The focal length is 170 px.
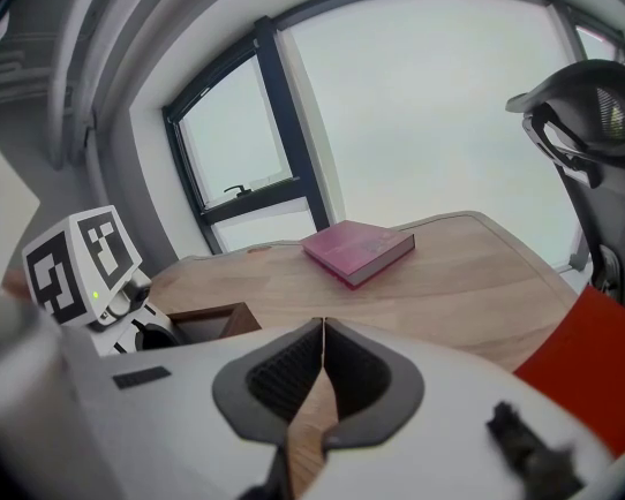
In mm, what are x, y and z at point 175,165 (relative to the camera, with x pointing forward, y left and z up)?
(969, 972, 568)

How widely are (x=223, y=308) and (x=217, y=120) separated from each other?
1.165m

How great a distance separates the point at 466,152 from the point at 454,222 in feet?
1.747

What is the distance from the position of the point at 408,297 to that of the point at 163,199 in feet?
4.432

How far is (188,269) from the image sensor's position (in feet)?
2.260

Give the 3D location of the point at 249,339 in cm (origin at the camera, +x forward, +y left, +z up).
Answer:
(7.8, 3.0, -4.3)

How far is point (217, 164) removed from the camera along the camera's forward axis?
0.976 metres

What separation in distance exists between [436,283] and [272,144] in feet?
3.062

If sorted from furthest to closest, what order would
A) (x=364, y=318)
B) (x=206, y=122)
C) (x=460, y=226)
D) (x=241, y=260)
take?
(x=206, y=122) > (x=241, y=260) > (x=460, y=226) > (x=364, y=318)

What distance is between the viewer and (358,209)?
0.841 meters

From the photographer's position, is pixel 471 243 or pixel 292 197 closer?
pixel 471 243

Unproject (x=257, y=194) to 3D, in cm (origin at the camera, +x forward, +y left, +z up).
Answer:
(93.0, 31.2, 31.1)

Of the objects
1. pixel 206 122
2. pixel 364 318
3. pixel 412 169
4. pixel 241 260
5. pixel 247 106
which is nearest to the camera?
pixel 364 318

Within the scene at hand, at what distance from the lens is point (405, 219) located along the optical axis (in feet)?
2.569

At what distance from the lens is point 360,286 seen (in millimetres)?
275

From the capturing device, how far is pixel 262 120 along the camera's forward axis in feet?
2.483

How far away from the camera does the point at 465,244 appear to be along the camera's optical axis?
0.845 feet

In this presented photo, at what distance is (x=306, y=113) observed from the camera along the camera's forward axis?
670 mm

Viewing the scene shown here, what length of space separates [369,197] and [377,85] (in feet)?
1.707

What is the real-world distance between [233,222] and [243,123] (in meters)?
0.631

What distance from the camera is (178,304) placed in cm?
41.1

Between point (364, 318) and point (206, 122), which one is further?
point (206, 122)

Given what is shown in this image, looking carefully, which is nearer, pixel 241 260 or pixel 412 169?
pixel 241 260
